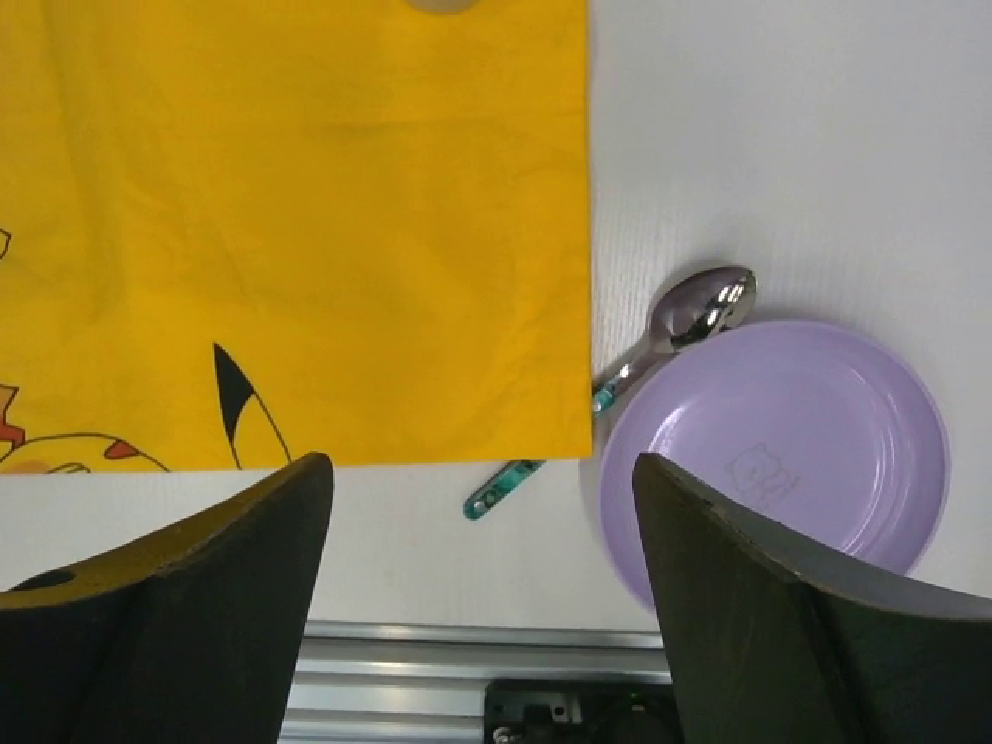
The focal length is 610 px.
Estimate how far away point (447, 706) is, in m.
0.409
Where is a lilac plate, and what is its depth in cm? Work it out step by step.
Location: (797, 417)
Edge pixels: (601, 479), (944, 432)
Span in pixels = sqrt((944 - 601)**2 + (479 - 432)**2) = 346 px
Actual span ~ 19.6 cm
Depth = focal length * actual span / span in pixels = 610 * 19.6 / 346 = 34.6 cm
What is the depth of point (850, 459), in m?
0.362
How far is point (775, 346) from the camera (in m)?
0.343
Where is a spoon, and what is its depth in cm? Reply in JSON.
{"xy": [707, 303], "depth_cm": 31.9}
